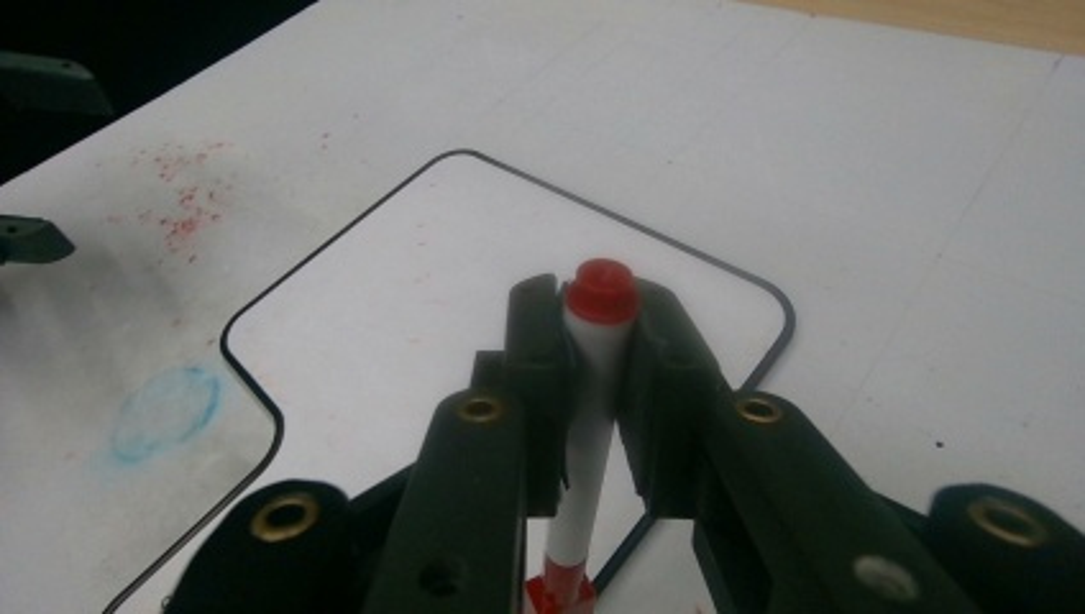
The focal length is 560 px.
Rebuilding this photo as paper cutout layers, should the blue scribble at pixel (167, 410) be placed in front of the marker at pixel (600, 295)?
No
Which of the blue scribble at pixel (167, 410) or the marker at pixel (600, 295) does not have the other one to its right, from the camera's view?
The marker
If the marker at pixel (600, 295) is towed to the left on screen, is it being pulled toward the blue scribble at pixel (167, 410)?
Yes
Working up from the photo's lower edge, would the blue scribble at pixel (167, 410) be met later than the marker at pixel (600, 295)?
No
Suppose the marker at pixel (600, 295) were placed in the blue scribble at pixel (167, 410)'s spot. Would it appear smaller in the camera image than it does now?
Yes
